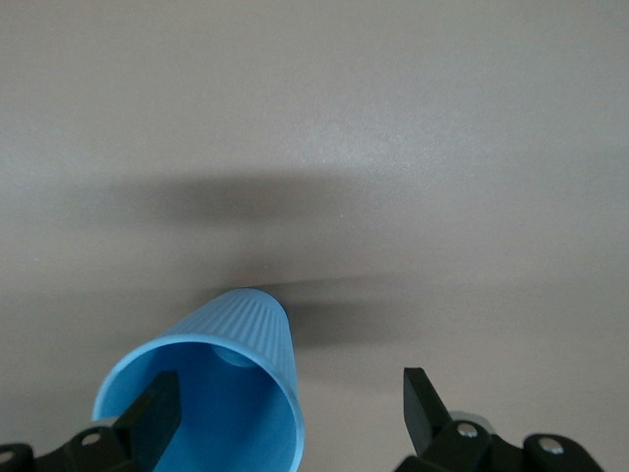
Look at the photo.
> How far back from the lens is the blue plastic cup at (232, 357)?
25.0 cm.
